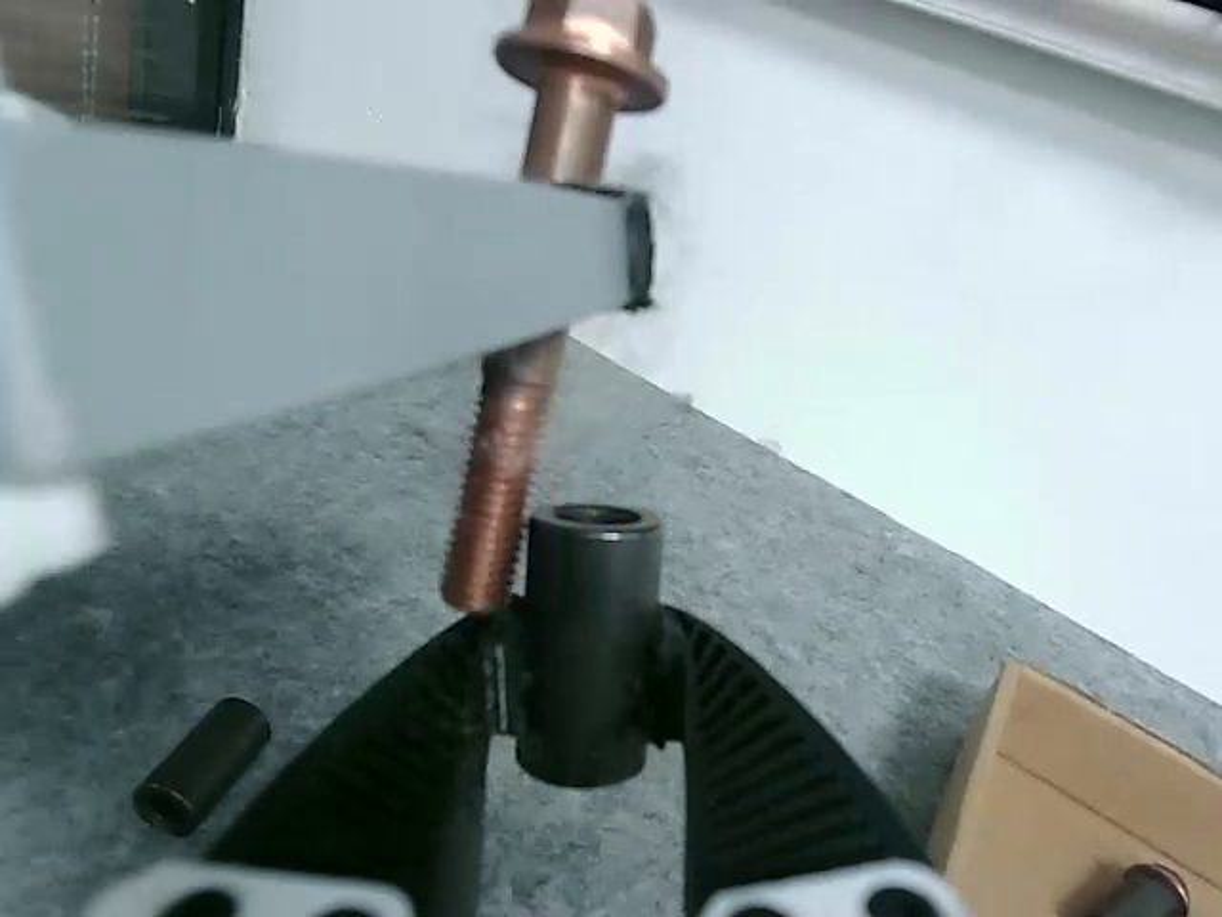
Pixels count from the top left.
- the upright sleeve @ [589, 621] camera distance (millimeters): 118
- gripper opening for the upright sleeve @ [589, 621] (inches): 0.8
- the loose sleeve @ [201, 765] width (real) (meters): 0.018
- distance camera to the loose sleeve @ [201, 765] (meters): 0.228
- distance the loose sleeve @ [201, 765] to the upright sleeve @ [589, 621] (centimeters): 16.4
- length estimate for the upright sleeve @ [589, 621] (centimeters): 4.0
